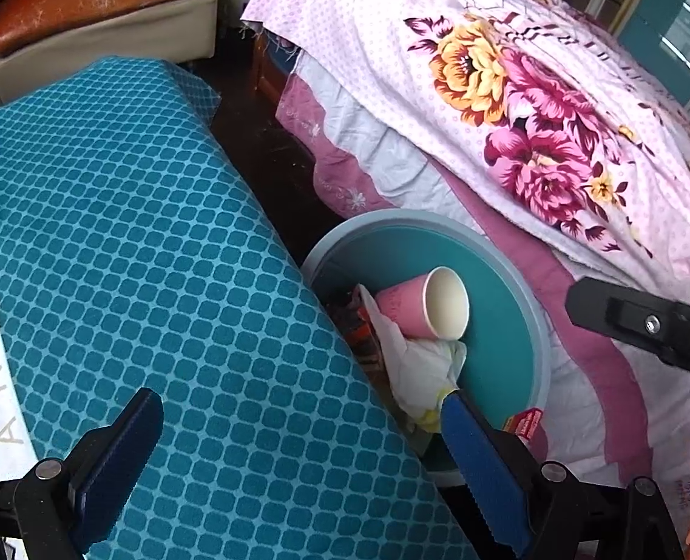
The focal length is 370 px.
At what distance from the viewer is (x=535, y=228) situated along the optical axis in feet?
1.103

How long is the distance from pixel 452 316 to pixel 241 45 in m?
1.297

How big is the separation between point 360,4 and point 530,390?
1.631 ft

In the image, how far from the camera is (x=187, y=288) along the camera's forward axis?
0.626 feet

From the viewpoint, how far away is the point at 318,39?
489mm

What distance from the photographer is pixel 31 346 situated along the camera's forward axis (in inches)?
5.77

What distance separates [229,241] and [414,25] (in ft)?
1.190

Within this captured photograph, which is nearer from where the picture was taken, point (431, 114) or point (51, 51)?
point (431, 114)

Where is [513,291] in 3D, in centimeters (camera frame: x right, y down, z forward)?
(16.5, 1.0, 33.9)

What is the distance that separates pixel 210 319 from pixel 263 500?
9.7 cm

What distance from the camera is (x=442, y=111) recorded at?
0.368 meters

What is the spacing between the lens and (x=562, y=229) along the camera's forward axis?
31.0 cm

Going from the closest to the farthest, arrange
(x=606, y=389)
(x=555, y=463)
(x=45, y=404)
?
(x=555, y=463), (x=45, y=404), (x=606, y=389)

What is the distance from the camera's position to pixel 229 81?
43.85 inches

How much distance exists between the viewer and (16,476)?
112 millimetres

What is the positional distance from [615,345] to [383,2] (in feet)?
1.596

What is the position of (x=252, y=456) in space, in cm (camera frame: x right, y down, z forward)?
(-4.2, 8.3, 15.8)

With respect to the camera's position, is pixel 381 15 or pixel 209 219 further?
pixel 381 15

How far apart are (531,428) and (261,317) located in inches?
9.12

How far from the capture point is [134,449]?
0.266 ft

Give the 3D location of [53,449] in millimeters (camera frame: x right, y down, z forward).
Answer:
(-141, 84, 127)

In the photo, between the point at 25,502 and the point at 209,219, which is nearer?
the point at 25,502

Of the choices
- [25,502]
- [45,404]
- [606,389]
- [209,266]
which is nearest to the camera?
[25,502]
